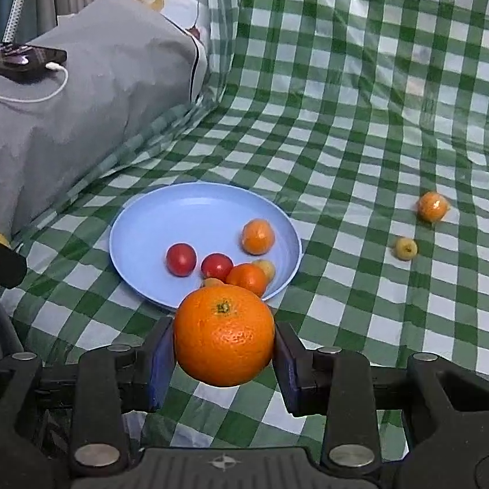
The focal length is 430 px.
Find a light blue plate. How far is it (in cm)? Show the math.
Position in the image: (204, 215)
Opposite edges: (110, 254), (297, 233)
Span in the image = √((297 − 110)² + (254 − 233)²) = 188 px
True span ≈ 19.6 cm
Depth = focal length × true span / span in the image = 430 × 19.6 / 188 = 44.8 cm
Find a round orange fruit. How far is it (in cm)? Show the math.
Position in the image: (246, 273)
Opposite edges: (230, 270), (267, 285)
Span in the image = √((267 − 230)² + (285 − 270)²) = 40 px
True span ≈ 3.7 cm
Depth = focal length × true span / span in the image = 430 × 3.7 / 40 = 39.8 cm
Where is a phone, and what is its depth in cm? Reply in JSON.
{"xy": [15, 61], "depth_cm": 44.5}
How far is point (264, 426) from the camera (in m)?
0.311
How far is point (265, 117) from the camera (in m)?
0.714
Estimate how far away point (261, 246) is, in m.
0.447
